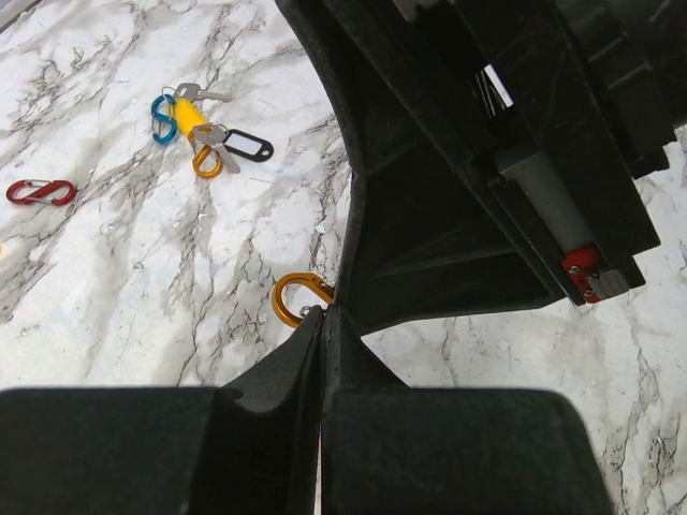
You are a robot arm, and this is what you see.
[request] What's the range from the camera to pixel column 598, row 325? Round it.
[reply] 28 cm
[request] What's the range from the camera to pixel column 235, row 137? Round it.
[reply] 35 cm
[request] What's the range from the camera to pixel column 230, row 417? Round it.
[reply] 4 cm
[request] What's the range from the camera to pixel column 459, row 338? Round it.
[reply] 27 cm
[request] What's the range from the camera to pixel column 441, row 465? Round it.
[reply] 3 cm
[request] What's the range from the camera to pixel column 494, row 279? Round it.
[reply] 13 cm
